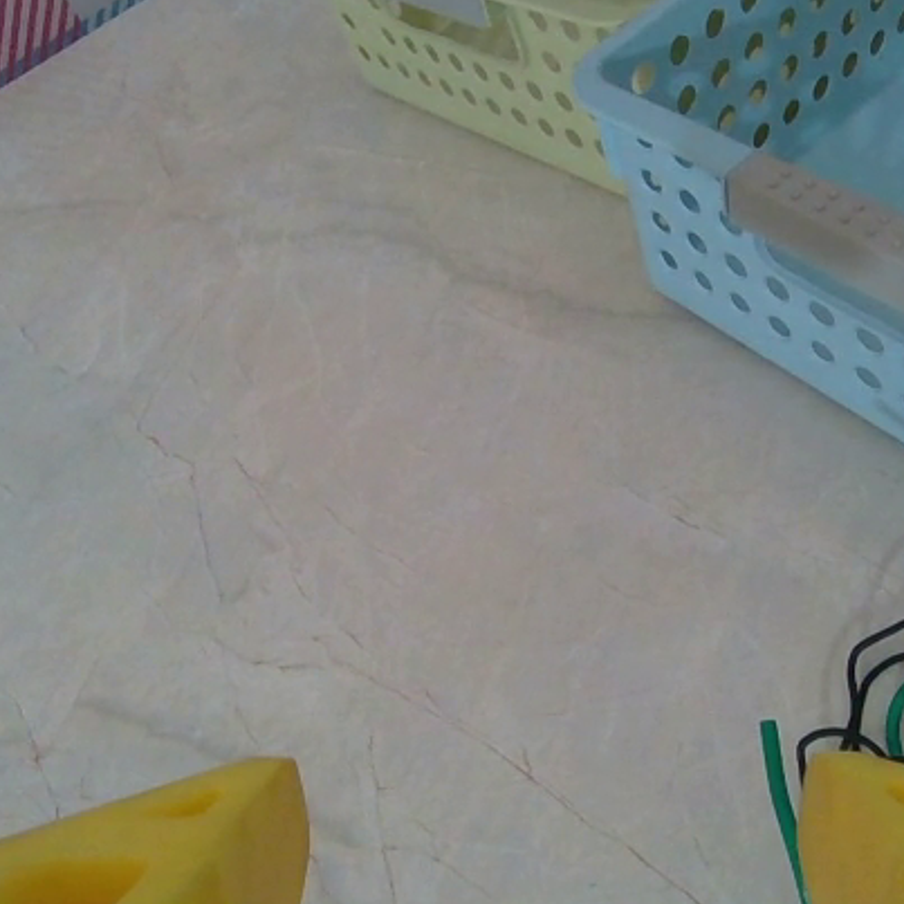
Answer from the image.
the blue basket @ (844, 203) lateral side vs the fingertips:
right
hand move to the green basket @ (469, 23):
left by 1 inch, up by 3 inches and forward by 10 inches
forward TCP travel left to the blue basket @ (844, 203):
5 inches
